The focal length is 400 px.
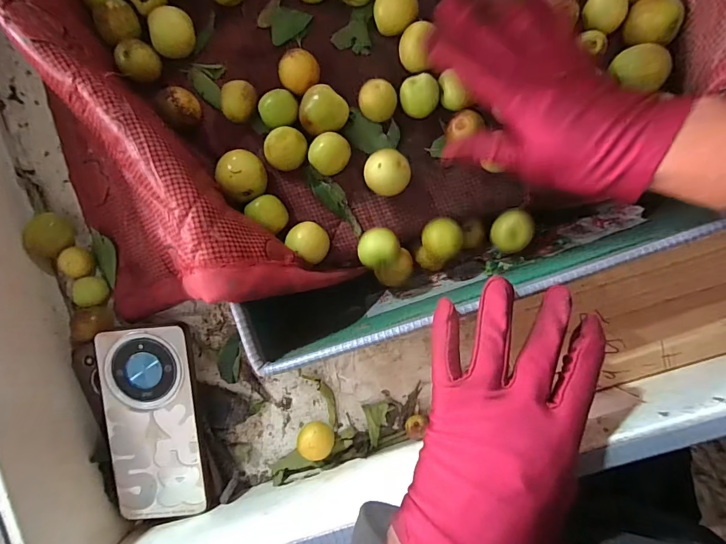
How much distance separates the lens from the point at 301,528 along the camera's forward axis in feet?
0.909

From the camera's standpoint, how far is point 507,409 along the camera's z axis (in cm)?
23.8

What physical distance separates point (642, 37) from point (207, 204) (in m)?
0.360

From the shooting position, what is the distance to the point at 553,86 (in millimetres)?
268

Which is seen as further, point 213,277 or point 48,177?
point 48,177

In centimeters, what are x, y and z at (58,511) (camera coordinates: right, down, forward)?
(-23.3, 18.3, 30.7)

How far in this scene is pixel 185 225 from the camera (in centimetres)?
27.5

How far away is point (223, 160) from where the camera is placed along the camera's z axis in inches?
12.76

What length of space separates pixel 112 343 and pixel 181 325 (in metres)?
0.062

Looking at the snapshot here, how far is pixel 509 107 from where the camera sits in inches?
10.95

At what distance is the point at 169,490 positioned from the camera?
0.348m

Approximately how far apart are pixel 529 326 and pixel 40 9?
1.325ft

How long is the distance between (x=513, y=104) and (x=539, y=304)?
13.8 centimetres

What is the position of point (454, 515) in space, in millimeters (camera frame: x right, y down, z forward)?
(50, 134, 220)

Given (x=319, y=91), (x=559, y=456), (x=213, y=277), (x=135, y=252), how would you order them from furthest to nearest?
(x=135, y=252) > (x=319, y=91) > (x=213, y=277) > (x=559, y=456)

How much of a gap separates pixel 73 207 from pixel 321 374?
0.280m

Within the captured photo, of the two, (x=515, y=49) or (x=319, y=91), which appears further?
(x=319, y=91)

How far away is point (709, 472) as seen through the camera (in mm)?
676

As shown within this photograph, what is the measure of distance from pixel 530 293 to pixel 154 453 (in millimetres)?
334

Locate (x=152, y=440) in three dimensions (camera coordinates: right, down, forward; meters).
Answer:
(-0.181, 0.145, 0.346)

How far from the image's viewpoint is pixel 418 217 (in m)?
0.359

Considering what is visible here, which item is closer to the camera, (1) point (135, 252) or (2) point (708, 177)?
(2) point (708, 177)

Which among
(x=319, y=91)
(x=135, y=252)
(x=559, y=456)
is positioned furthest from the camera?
(x=135, y=252)
